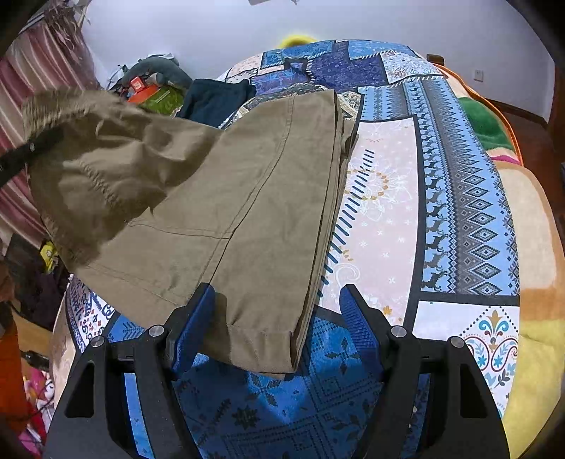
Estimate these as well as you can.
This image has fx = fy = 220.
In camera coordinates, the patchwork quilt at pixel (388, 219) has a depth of 17.1 centimeters.
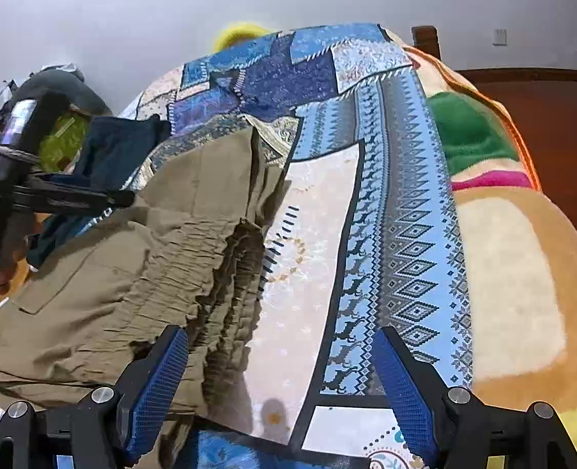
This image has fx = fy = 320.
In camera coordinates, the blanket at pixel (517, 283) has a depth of 13.8 centimeters.
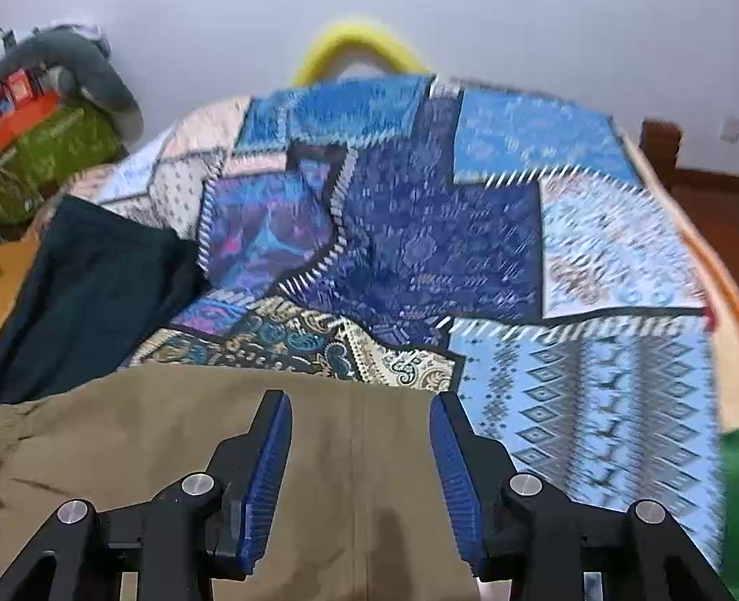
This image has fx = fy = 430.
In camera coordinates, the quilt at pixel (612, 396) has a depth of 22.7 centimeters.
